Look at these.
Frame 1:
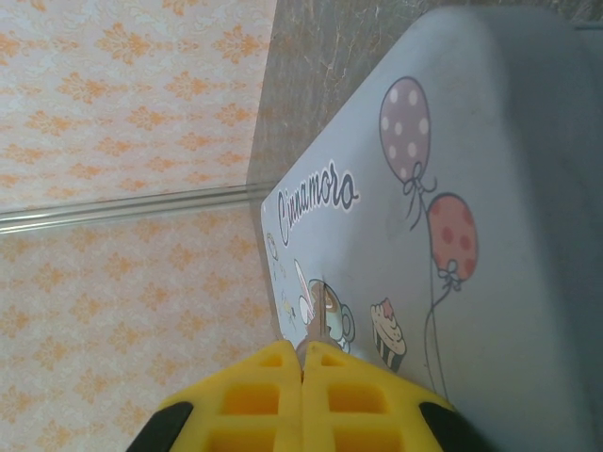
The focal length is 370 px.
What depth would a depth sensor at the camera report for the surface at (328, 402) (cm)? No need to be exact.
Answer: 6
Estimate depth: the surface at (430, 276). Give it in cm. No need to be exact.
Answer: 7
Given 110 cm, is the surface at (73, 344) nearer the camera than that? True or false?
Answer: true
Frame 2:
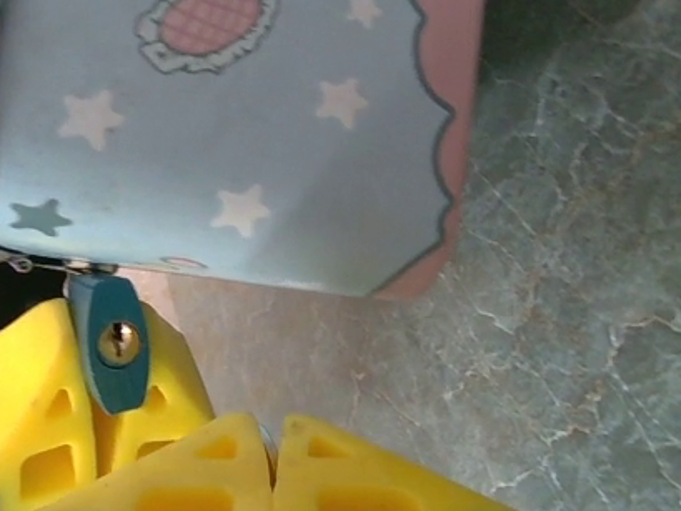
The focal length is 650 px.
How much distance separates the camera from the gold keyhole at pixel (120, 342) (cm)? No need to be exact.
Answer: 13
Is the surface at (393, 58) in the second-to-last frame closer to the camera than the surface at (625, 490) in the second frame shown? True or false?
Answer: true
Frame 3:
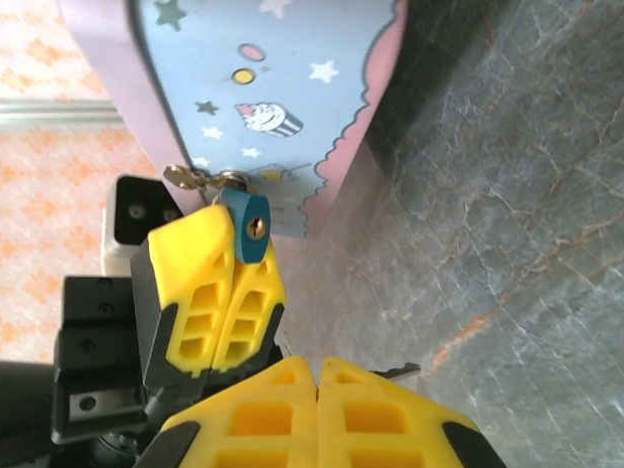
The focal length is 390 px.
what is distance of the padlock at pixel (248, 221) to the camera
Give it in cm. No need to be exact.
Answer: 14
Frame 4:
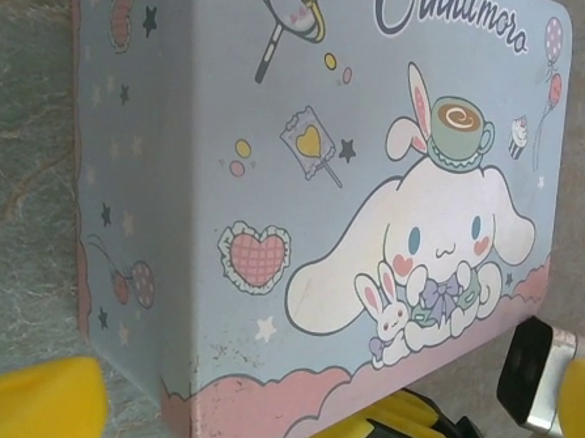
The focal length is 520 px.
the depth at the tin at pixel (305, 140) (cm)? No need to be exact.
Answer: 11
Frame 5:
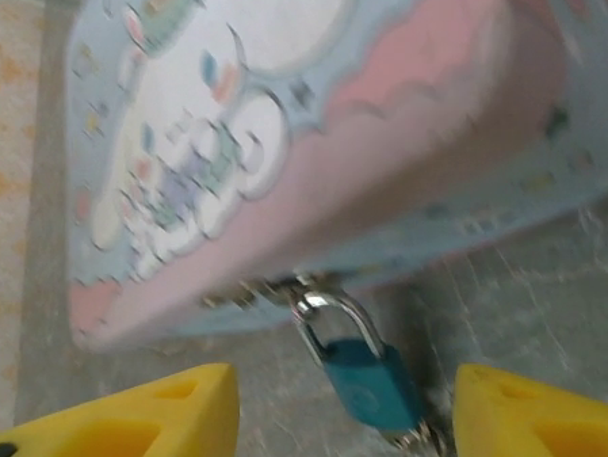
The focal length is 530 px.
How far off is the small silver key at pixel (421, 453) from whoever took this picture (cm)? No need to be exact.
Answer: 16
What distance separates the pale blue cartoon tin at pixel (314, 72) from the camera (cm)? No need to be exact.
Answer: 9
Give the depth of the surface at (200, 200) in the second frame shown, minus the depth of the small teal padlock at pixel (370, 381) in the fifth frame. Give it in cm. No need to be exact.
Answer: -7
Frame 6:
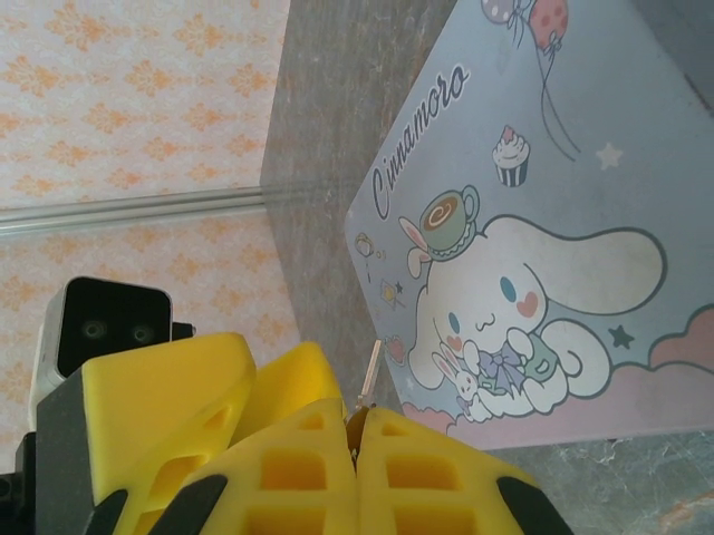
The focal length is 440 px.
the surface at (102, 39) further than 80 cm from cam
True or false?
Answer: false
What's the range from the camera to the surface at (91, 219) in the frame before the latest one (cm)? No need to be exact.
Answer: 18
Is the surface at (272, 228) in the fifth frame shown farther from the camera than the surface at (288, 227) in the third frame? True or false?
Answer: false
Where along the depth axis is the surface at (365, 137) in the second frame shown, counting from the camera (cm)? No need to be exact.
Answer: 8
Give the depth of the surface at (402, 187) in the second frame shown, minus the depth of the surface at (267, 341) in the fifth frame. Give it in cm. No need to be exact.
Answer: -14
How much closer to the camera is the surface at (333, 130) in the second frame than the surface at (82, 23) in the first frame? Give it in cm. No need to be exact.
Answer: 29
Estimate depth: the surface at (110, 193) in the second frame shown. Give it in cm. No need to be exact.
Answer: 7
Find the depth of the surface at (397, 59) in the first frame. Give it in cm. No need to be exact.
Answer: 7
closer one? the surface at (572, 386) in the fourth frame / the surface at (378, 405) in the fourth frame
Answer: surface at (572, 386) in the fourth frame
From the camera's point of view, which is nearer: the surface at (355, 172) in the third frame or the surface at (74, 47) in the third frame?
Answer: surface at (355, 172) in the third frame
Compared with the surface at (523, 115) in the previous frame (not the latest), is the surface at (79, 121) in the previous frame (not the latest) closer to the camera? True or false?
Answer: false
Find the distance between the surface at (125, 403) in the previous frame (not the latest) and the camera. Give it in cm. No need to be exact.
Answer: 8
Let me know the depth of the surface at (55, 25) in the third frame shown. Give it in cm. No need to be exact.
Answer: 60
